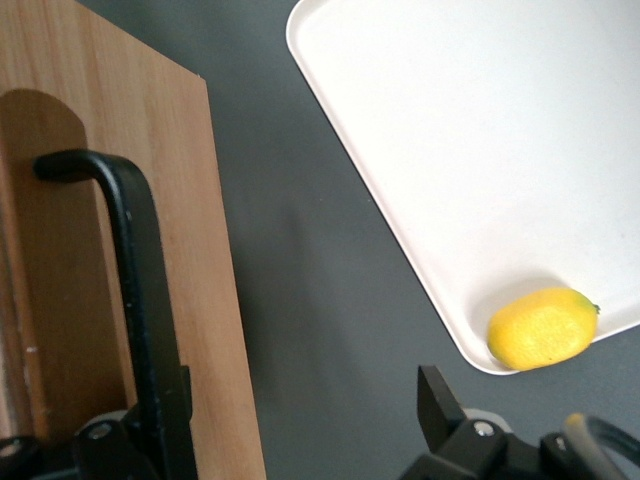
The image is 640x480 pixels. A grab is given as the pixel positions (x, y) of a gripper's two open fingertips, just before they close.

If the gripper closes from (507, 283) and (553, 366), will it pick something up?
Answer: Yes

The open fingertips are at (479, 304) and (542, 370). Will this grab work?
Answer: Yes

